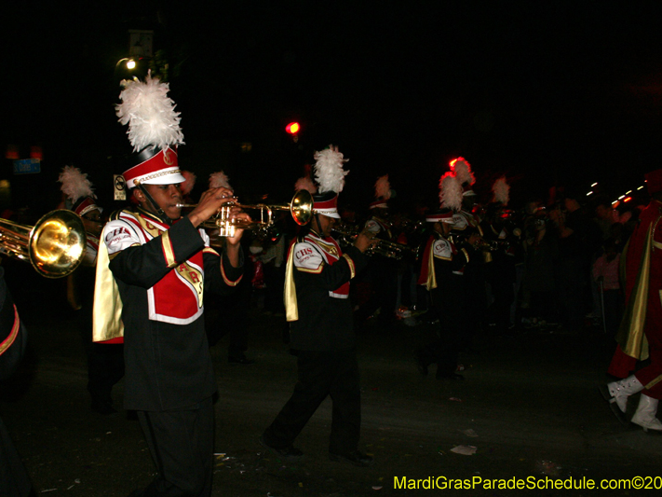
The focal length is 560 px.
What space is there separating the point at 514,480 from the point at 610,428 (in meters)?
1.49

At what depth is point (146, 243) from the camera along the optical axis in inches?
101

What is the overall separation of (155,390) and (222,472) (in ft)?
6.07

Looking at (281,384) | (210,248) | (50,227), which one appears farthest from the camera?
(281,384)

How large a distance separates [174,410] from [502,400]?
13.6 ft

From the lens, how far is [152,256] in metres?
2.53

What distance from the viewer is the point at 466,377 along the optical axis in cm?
670

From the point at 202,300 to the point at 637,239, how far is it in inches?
154

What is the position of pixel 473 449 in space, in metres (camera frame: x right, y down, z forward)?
(1.16, 1.64, 4.55)

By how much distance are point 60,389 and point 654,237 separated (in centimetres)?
625

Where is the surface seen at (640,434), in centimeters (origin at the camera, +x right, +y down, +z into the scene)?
(259, 156, 473)

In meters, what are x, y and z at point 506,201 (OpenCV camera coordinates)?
(3.62, -0.96, 11.52)

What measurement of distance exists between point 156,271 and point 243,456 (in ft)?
8.18

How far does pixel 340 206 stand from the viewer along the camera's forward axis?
10.8 metres

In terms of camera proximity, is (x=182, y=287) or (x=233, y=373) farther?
(x=233, y=373)

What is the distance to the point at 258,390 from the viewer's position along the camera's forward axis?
626cm

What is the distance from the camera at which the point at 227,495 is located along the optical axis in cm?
383

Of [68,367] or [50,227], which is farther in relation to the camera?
[68,367]

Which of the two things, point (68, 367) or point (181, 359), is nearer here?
point (181, 359)

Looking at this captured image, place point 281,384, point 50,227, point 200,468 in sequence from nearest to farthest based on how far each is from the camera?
point 50,227 < point 200,468 < point 281,384

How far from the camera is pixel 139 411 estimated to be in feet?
8.89

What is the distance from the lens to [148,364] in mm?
2682

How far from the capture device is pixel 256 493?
386cm
